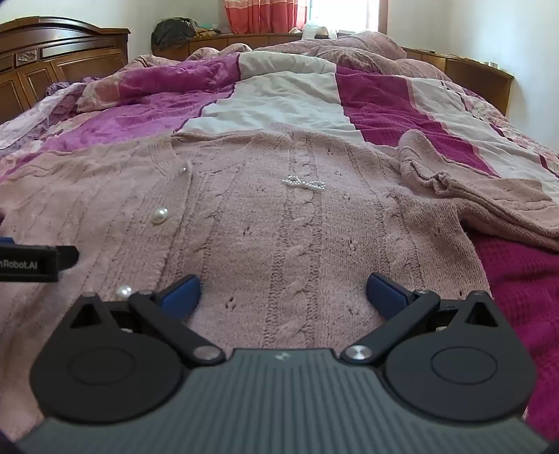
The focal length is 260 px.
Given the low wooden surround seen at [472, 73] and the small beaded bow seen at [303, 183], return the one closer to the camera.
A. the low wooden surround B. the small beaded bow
B
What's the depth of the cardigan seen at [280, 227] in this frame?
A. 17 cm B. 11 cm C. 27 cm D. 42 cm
A
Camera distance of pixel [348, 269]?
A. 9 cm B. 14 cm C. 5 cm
B
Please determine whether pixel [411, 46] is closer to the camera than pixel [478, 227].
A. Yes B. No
B
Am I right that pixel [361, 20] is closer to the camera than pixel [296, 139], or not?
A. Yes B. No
B
